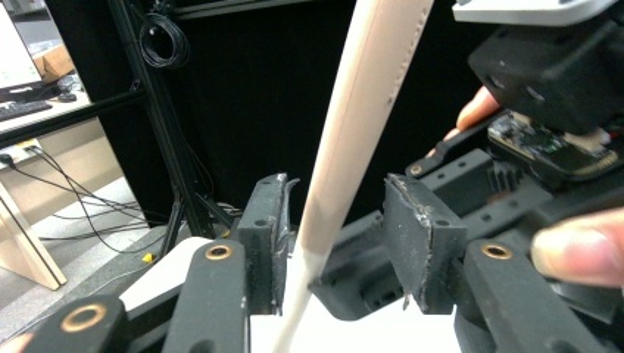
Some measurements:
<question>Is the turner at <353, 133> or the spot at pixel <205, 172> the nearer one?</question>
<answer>The turner at <353, 133></answer>
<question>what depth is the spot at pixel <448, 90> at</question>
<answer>Around 873 mm</answer>
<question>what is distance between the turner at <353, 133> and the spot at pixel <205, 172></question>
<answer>Around 1424 mm</answer>
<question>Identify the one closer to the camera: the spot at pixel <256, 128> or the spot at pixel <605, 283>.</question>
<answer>The spot at pixel <605, 283></answer>
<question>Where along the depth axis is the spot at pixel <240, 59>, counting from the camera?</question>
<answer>Around 1081 mm</answer>
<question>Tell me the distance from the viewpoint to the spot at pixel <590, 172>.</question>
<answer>Around 101 mm</answer>
